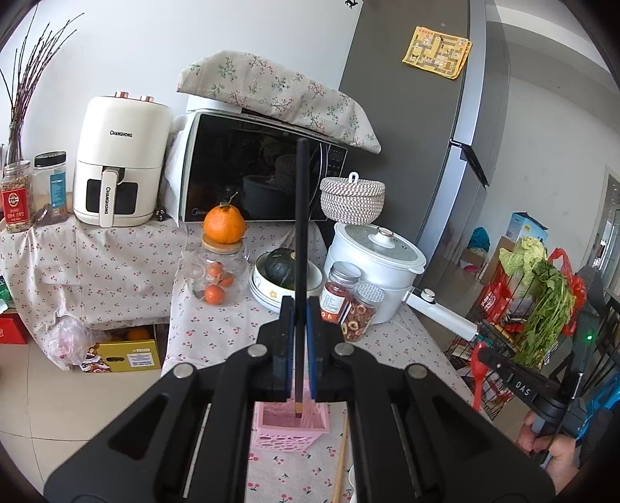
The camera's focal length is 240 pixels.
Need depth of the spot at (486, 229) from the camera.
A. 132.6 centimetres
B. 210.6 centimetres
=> B
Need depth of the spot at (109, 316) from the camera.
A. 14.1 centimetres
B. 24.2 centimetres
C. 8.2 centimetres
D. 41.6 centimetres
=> D
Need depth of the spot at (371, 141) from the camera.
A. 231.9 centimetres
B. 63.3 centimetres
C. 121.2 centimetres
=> B
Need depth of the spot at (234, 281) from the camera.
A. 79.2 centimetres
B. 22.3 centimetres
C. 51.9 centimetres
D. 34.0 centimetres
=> C
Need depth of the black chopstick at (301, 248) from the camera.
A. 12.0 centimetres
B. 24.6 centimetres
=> A
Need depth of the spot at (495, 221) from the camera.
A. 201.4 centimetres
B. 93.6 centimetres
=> A
